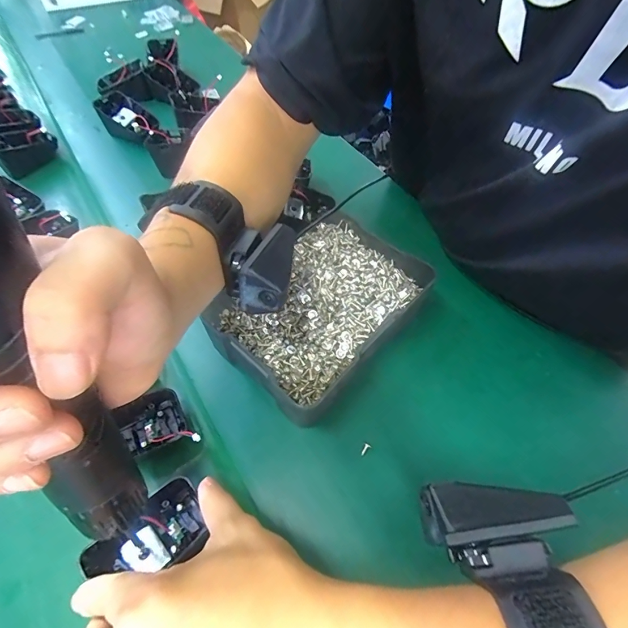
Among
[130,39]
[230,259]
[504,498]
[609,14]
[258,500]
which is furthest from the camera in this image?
[130,39]

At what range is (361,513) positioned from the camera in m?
0.248

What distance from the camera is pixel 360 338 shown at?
269 mm

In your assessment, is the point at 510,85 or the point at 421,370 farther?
the point at 421,370

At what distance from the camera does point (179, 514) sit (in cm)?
24.0

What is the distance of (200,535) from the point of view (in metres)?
0.235

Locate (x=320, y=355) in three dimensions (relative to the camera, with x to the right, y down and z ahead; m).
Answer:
(0.005, 0.030, 0.271)

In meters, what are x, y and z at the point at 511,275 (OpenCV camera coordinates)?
(0.159, -0.031, 0.301)

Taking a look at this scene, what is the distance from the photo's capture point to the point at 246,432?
28.5 centimetres

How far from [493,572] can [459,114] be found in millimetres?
261

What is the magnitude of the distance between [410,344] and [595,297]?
5.11 inches

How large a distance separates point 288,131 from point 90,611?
12.72 inches

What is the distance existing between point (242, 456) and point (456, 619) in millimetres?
170

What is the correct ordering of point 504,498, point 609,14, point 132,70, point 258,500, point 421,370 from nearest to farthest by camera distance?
point 609,14 → point 504,498 → point 258,500 → point 421,370 → point 132,70

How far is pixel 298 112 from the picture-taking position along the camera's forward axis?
28.2cm

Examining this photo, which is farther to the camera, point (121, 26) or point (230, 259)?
point (121, 26)

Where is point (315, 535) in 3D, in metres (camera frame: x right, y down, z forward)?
(0.001, 0.143, 0.241)

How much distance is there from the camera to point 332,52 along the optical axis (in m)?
0.245

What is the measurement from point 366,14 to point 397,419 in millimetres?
269

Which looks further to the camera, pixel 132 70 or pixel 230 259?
pixel 132 70

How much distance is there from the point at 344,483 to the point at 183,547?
109 mm

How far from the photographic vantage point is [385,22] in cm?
23.3

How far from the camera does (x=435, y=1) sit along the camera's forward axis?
20.8 cm
